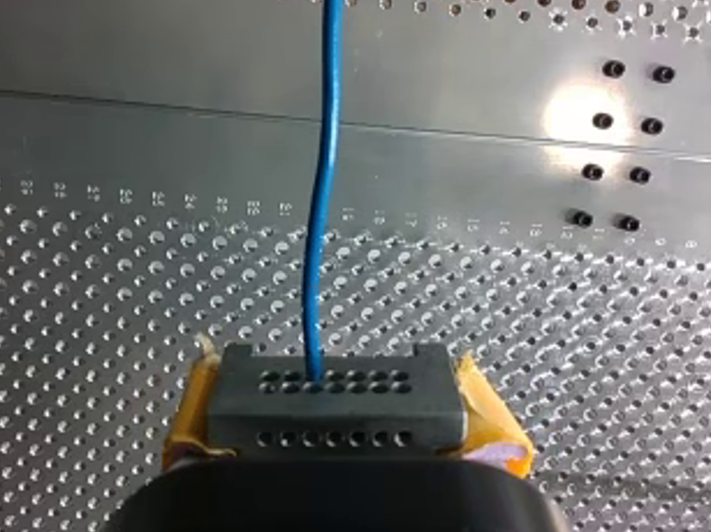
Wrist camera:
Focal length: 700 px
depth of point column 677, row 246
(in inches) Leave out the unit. 18.1
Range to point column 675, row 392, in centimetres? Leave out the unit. 48.9
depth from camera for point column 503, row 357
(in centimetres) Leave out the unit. 47.4
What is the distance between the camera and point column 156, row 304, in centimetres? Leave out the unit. 45.1
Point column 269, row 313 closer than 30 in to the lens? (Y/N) Y.
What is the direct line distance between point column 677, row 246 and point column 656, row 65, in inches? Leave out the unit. 4.5
